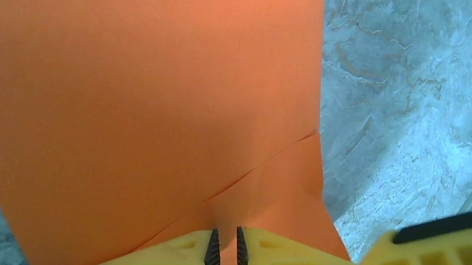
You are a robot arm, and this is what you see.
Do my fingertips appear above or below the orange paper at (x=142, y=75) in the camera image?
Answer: below
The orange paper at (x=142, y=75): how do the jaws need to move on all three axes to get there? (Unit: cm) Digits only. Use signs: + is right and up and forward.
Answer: (-1.8, +5.3, -0.4)
